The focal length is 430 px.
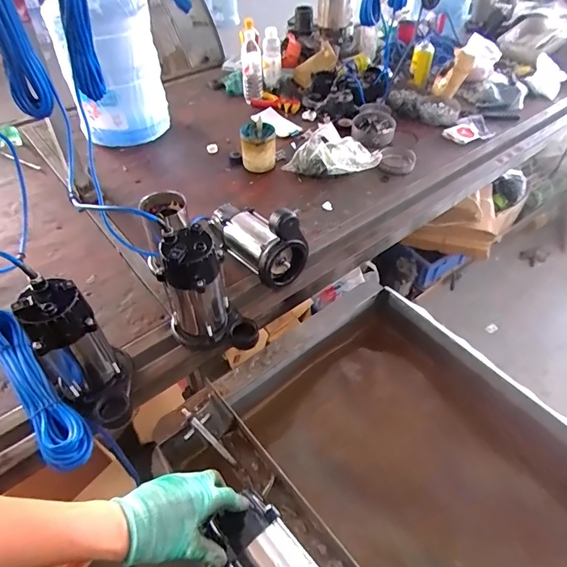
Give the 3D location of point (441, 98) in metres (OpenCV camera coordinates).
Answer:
(0.505, -0.593, 1.385)

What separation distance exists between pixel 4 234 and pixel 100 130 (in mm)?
412

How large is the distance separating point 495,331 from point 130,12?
5.428ft

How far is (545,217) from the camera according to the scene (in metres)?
2.026

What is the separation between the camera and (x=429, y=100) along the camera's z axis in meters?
1.388

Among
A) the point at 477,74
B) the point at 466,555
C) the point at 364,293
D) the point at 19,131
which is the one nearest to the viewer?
the point at 466,555

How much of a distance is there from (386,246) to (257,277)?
343 millimetres

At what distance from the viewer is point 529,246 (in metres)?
2.000

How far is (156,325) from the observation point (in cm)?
86.5

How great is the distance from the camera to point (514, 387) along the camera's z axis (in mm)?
749

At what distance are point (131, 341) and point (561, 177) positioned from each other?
1.998 m

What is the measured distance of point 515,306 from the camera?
6.072ft

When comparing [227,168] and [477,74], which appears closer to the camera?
[227,168]

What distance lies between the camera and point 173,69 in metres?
1.552

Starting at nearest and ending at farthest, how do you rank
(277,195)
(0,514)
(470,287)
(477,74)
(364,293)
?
(0,514) → (364,293) → (277,195) → (477,74) → (470,287)

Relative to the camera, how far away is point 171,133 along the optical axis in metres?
1.305

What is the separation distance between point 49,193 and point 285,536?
96.4cm

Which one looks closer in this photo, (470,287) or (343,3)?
(343,3)

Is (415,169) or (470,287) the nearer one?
(415,169)

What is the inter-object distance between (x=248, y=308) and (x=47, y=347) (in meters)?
0.372

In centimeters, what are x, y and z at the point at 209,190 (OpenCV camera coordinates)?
(-19.4, -24.4, 113.7)

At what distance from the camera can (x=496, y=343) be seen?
169.2cm

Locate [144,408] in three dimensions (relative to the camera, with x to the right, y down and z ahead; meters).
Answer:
(-0.386, 0.345, 1.198)
